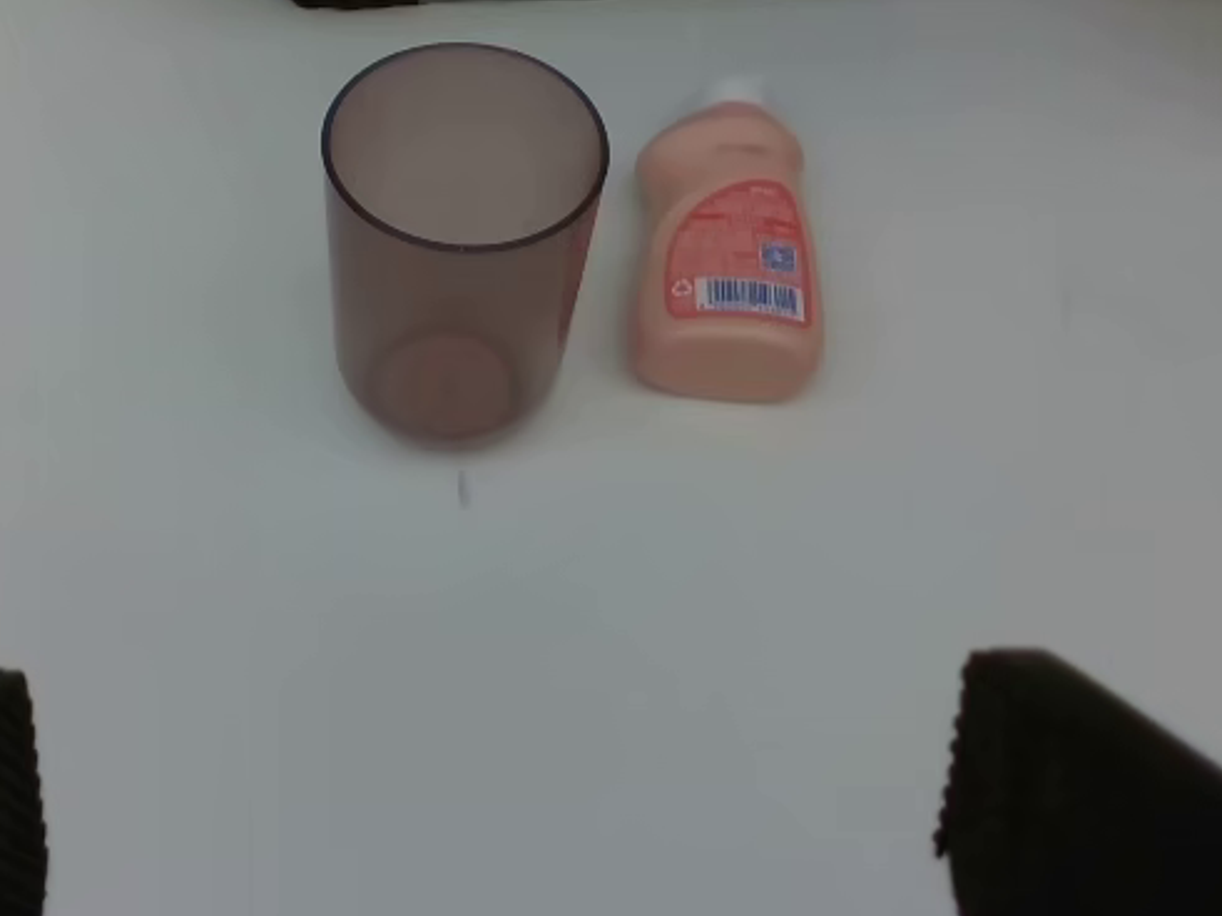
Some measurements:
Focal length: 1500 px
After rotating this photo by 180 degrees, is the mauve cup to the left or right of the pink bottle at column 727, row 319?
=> Right
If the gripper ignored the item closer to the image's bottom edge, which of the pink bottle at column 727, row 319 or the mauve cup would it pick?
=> The mauve cup
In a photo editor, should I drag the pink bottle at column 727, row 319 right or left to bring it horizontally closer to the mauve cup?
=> Left
